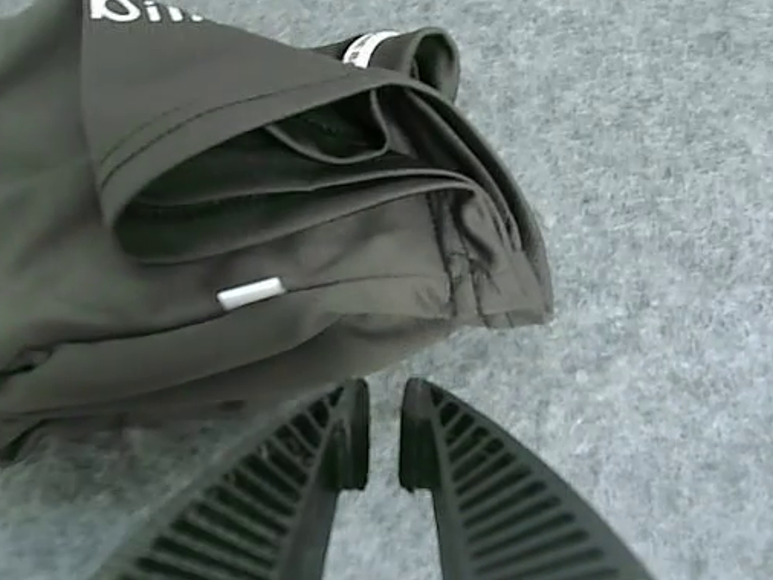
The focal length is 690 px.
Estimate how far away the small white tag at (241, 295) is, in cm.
14.9
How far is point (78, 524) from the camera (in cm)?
20.9
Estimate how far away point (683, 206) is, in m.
0.217
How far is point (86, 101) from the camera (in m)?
0.146
